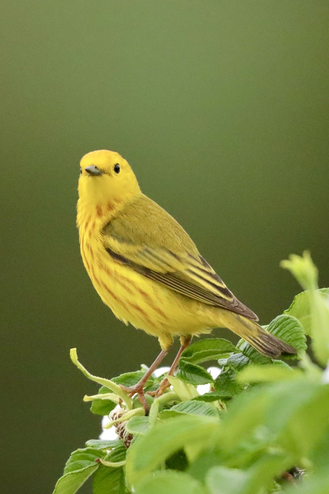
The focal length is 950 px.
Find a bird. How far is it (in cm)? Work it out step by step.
Position in the image: (153, 266)
Endpoints: (80, 161), (272, 357)
Span in the image = √((272 − 80)² + (357 − 161)²) = 274 px
True span ≈ 9.8 cm
Depth = focal length × true span ÷ span in the image = 950 × 9.8 ÷ 274 = 34.0 cm
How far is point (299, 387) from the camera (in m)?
0.15
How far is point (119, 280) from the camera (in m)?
0.34
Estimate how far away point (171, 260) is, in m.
0.34
